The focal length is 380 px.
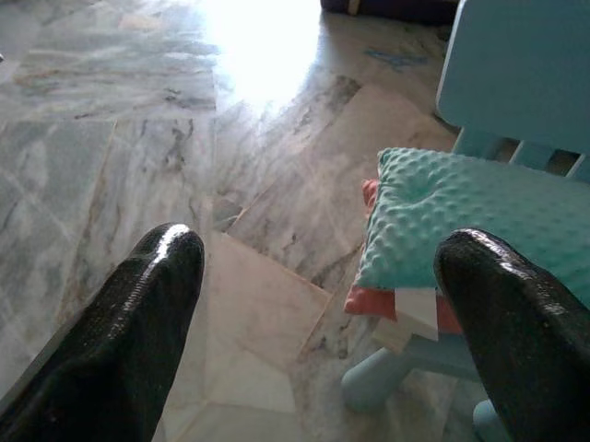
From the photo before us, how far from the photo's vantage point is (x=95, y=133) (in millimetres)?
1151

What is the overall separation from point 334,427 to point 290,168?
0.698 m

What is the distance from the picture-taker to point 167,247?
0.084 metres

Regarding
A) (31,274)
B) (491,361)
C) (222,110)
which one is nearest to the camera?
(491,361)

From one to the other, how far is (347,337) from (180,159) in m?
0.694

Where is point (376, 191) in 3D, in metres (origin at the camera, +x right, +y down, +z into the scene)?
(0.114, -0.044, 0.549)

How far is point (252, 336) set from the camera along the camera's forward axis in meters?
0.806

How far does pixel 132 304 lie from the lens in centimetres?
6.5

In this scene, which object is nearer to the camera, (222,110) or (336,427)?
(336,427)

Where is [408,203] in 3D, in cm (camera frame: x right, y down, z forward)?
(14.4, -2.4, 49.1)

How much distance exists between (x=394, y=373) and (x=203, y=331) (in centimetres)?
40.6

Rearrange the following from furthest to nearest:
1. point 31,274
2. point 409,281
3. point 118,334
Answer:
1. point 31,274
2. point 409,281
3. point 118,334

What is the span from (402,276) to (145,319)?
1.339 feet

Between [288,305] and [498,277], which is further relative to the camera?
[288,305]

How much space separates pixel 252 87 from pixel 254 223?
633 mm

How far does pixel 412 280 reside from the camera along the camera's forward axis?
0.442 m

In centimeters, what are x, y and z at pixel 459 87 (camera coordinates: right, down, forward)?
(22.5, -18.8, 52.4)

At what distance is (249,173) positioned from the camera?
110.3cm

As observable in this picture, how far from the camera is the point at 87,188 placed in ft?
3.335

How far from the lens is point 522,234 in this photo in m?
0.438

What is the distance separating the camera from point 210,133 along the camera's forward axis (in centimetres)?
120.1

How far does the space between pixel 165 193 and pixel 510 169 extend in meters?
0.827

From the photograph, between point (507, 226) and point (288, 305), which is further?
point (288, 305)
